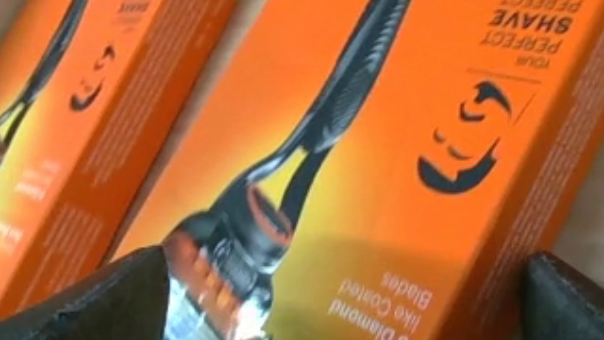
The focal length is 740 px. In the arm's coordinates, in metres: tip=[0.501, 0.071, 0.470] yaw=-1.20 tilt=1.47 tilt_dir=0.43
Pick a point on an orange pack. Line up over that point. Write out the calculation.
Orange pack: at (395, 136)
Where the gripper would land: (346, 272)
Error right in the picture ≈ 0.013 m
Error up in the picture ≈ 0.028 m
Picture right, in the arm's axes = (cos(yaw), sin(yaw)) = (cos(-1.20), sin(-1.20)) = (0.362, -0.932)
Picture up, in the arm's axes = (-sin(yaw), cos(yaw)) = (0.932, 0.362)
Move = error right * picture right + error up * picture up = 0.013 * (0.362, -0.932) + 0.028 * (0.932, 0.362) = (0.031, -0.002) m
New position = tip + move = (0.501, 0.071) + (0.031, -0.002) = (0.532, 0.069) m
Length of the move = sqrt(0.031^2 + (-0.002)^2) = 0.031 m
Lined up before moving (within 0.02 m)? 0.031 >= 0.02, so no
